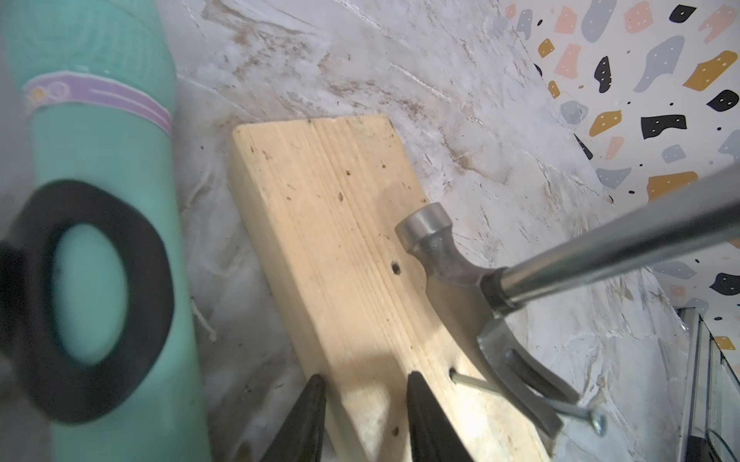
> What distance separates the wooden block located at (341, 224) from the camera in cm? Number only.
10.9
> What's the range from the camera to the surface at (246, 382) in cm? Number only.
10.6
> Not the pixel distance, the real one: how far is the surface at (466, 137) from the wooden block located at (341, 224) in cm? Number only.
18.5
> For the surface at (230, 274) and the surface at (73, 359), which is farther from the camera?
surface at (230, 274)
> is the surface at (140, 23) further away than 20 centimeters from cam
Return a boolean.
false
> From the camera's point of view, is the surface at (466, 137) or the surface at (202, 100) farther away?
surface at (466, 137)
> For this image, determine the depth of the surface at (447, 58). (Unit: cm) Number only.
26.4
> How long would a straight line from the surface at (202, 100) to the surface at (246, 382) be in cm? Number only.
12.9
